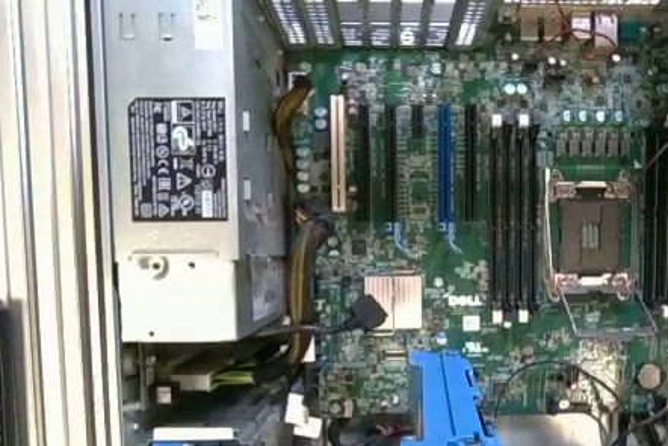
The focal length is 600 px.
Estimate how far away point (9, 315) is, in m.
0.480
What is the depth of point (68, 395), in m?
0.491
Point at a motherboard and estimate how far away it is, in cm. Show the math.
Pixel: (508, 189)
Opposite edges: (494, 44), (512, 411)
Span in the image = √((512 − 494)² + (411 − 44)²) = 367 px
Physical span ≈ 29.2 cm
Distance from the camera = focal length × physical span / span in the image = 600 × 29.2 / 367 = 47.7 cm
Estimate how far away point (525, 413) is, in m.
0.489
